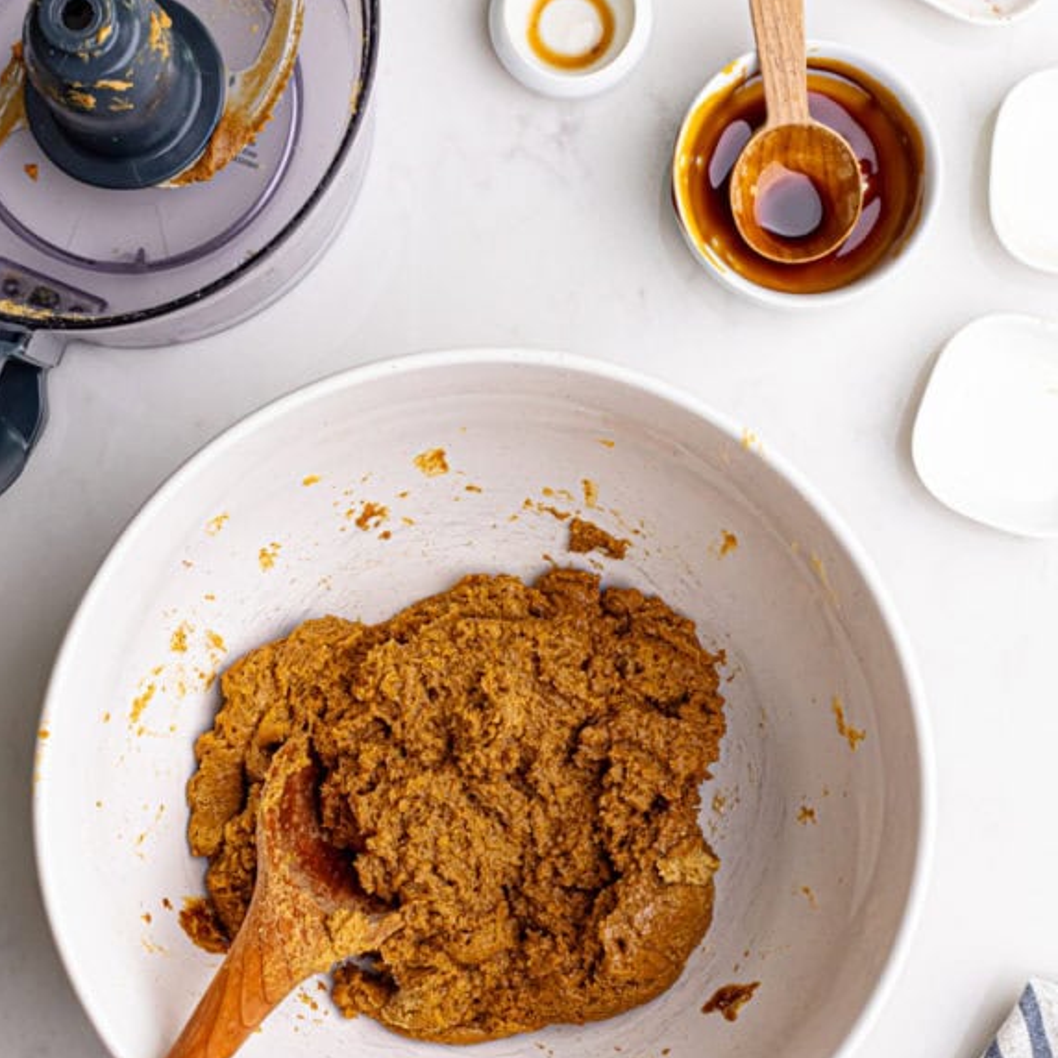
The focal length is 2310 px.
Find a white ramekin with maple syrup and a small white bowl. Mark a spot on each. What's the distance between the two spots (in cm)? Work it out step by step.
White ramekin with maple syrup: at (875, 150), depth: about 73.3 cm
Small white bowl: at (881, 265), depth: about 72.5 cm
Gap across the image: about 3.8 cm
Depth gap = 73.3 - 72.5 = 0.8 cm
Total distance = sqrt(gap across the image^2 + depth gap^2) = sqrt(3.8^2 + 0.8^2) = 3.9 cm
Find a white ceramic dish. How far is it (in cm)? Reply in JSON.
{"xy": [761, 796], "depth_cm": 71.4}
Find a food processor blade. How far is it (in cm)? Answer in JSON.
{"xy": [132, 86], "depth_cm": 63.7}
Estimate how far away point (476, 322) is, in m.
0.731
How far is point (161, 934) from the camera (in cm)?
68.6
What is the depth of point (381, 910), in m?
0.682
